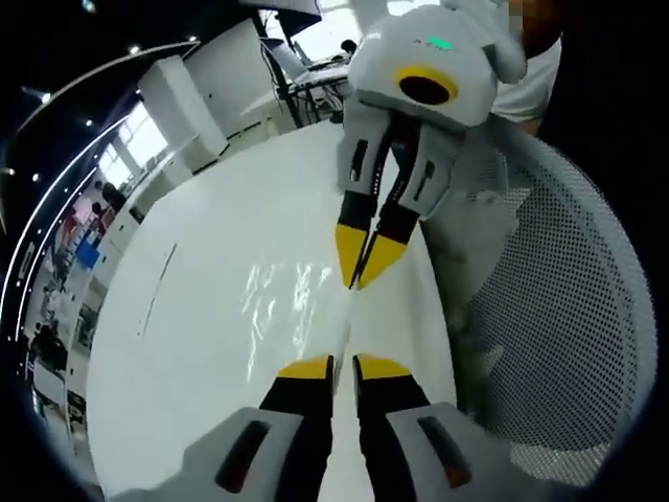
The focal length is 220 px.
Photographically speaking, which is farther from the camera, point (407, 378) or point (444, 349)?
point (444, 349)

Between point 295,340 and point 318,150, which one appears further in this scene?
point 318,150

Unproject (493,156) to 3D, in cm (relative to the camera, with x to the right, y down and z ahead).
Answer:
(15.4, -9.7, 16.9)

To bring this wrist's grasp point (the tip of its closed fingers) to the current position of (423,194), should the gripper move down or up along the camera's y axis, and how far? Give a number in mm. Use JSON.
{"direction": "up", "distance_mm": 90}

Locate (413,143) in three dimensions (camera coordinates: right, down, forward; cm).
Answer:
(5.1, -7.7, 13.8)

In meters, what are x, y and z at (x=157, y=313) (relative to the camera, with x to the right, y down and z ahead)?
(-0.411, 0.137, 0.354)

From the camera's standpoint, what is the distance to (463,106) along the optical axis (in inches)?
3.11

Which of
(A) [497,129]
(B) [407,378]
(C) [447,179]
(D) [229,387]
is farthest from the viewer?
(D) [229,387]

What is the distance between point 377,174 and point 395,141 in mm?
34

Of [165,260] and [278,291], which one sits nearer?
[278,291]

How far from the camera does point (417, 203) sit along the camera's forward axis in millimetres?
143

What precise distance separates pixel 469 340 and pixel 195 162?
4.41 m

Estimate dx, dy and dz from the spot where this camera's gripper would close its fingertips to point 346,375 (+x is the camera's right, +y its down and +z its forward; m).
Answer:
(0.008, 0.077, 0.078)

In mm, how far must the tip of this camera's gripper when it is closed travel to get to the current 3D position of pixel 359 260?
64

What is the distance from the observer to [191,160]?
306.4 centimetres

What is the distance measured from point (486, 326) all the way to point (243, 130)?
5.16 metres

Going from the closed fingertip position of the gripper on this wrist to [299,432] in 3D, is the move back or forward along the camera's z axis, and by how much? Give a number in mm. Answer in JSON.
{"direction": "back", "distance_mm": 76}

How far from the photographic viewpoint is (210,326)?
0.29m

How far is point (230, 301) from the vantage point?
0.31 metres

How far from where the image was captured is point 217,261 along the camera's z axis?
377 millimetres

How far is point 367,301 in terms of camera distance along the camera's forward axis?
0.25 m

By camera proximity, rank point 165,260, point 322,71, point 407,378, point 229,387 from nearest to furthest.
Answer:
point 407,378, point 229,387, point 165,260, point 322,71

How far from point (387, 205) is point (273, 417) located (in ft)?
0.46

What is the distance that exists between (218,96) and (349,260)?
5219 mm

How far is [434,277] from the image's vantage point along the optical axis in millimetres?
238

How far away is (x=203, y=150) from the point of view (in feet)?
10.11

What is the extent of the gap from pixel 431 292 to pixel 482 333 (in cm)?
7.6
